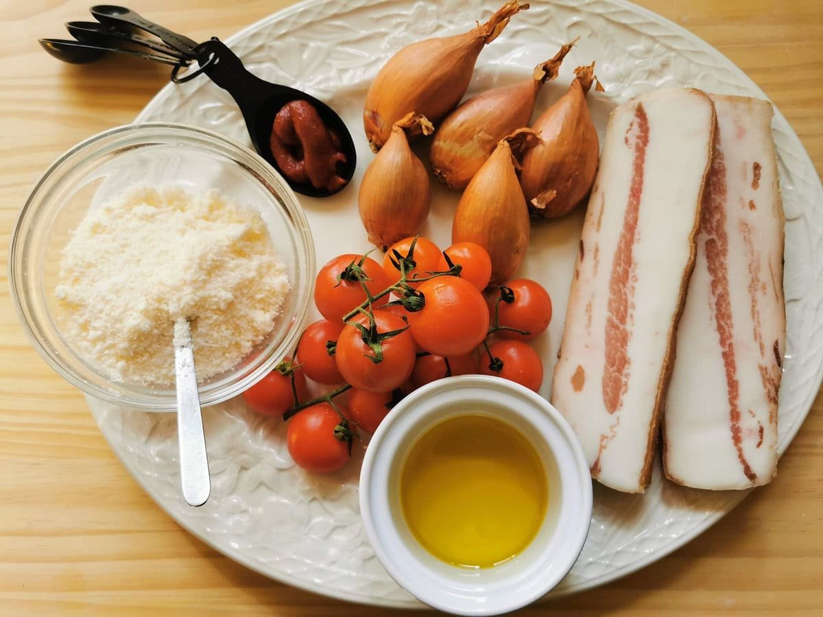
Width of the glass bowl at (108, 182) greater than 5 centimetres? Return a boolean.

true

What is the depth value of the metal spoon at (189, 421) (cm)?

32.8 centimetres

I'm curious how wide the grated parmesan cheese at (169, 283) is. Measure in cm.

8.8 centimetres

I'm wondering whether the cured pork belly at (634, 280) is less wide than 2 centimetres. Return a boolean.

false

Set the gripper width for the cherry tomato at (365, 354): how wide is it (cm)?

3.0 centimetres

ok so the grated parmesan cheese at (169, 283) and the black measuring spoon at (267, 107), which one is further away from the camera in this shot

the black measuring spoon

